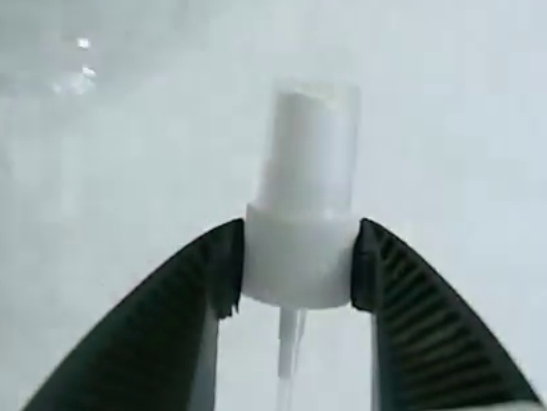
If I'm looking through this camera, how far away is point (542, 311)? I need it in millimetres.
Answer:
Depth: 315 mm.
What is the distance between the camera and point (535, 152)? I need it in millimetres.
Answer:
Its depth is about 301 mm.
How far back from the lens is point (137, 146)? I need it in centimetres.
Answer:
Point (137, 146) sits about 20.3 cm away.
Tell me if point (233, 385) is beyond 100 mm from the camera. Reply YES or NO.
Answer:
YES
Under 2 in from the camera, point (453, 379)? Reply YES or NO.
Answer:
NO
